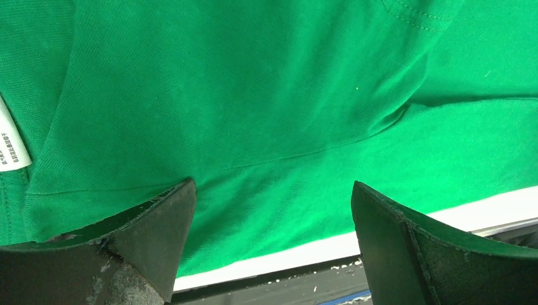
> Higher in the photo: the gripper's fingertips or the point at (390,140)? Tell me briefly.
The point at (390,140) is higher in the photo.
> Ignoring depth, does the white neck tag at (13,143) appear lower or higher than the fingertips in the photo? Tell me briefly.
The white neck tag at (13,143) is higher in the photo.
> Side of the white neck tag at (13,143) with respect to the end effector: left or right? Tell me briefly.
I'd say left.
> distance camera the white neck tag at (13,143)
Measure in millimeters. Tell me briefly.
106 millimetres or so.
